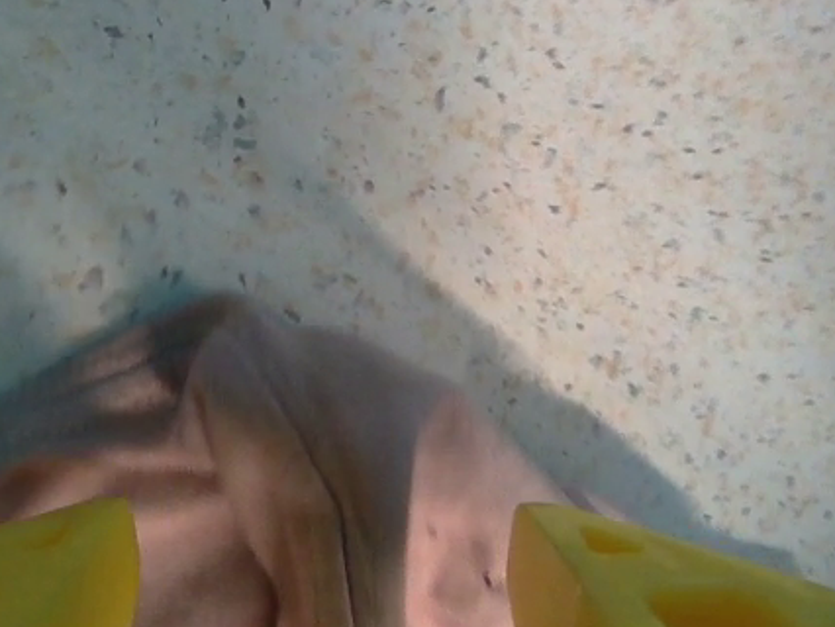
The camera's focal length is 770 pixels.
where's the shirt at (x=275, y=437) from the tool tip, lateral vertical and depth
left: 0.6 centimeters, then up: 0.4 centimeters, then forward: 1.4 centimeters
